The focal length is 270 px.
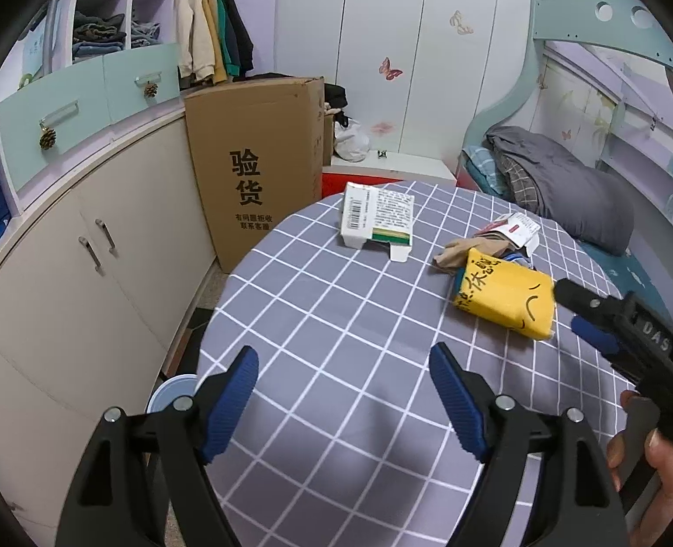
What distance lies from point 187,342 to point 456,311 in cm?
104.7

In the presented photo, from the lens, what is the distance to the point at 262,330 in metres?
0.204

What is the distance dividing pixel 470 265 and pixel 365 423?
0.149m

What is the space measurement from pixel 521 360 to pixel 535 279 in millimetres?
74

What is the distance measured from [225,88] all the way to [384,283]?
828mm

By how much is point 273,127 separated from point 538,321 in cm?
84.5

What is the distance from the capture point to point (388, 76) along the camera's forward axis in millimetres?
1137

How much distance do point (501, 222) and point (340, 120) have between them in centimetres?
114.9

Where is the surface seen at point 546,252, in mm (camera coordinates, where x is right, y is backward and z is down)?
(307, -303, -32)

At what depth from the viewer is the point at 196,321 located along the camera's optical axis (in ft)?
3.368

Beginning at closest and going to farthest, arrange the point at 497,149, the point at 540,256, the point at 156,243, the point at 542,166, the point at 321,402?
the point at 321,402 → the point at 540,256 → the point at 156,243 → the point at 542,166 → the point at 497,149

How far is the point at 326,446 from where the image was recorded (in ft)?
0.470

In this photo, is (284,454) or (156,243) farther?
(156,243)

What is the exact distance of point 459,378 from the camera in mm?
84

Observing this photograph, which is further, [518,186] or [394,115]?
[394,115]

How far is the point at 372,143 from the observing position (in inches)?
56.25

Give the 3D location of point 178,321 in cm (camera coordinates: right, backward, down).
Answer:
(-62.1, -91.4, 18.6)

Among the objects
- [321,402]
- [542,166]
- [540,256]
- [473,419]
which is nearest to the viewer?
[473,419]

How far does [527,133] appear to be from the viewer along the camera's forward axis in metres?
1.080

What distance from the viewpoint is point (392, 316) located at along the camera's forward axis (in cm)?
22.0

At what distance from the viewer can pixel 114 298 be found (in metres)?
0.556

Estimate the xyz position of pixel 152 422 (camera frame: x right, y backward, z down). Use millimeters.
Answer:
(-61, -62, 48)

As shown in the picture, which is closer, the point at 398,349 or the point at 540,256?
the point at 398,349
